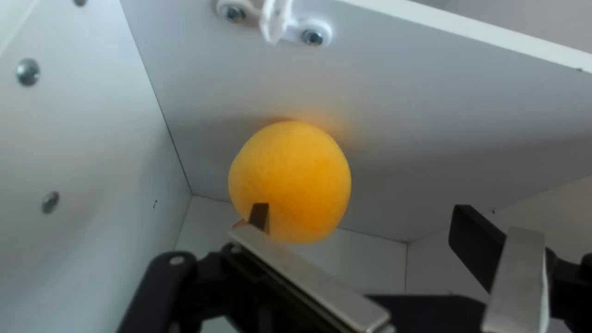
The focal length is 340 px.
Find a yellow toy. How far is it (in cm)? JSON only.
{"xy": [288, 172], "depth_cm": 16.0}
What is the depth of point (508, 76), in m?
0.129
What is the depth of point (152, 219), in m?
0.240
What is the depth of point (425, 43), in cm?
12.2
